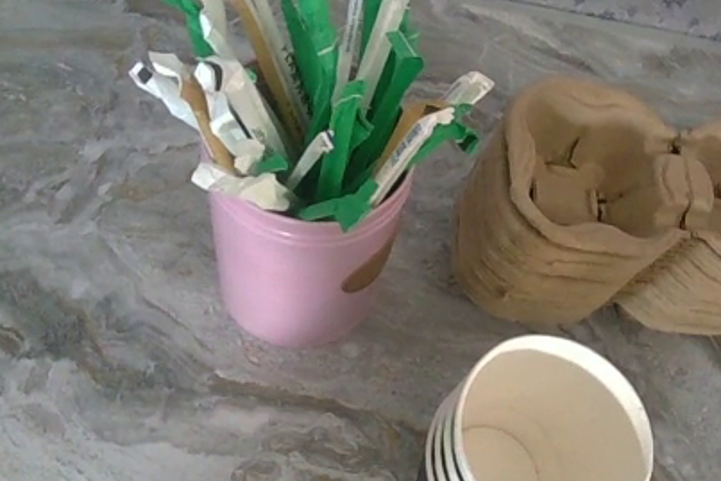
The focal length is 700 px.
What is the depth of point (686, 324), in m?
0.45
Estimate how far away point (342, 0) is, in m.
0.60
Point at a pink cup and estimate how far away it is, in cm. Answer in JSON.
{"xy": [296, 278], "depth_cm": 36.8}
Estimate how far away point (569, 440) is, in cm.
35.6
